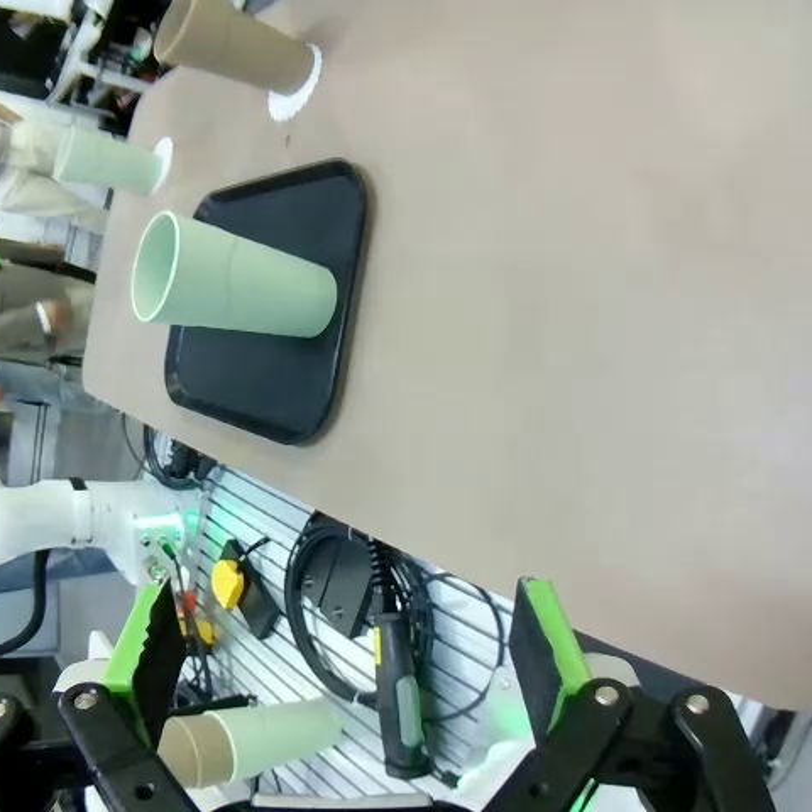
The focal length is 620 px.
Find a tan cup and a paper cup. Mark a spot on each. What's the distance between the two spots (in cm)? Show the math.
Tan cup: at (205, 34), depth ≈ 50.4 cm
Paper cup: at (198, 274), depth ≈ 43.0 cm
Gap in the image plane ≈ 26.9 cm
Depth gap = 50.4 − 43.0 = 7.4 cm
Straight-line distance = √(gap in the image plane² + depth gap²) = √(26.9² + 7.4²) = 27.9 cm
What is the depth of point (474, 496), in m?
0.403
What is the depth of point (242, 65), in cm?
55.4
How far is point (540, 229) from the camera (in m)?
0.374
